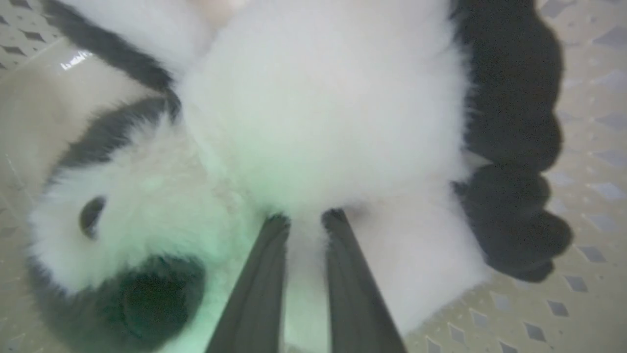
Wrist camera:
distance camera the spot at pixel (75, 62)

Somewhere near 13 centimetres.

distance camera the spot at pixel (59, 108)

Somewhere near 14 centimetres.

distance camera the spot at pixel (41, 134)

Somewhere near 14 centimetres.

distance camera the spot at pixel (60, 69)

Somewhere near 13 centimetres.

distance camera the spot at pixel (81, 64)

Somewhere near 13 centimetres.

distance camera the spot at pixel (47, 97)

Somewhere near 13 centimetres.

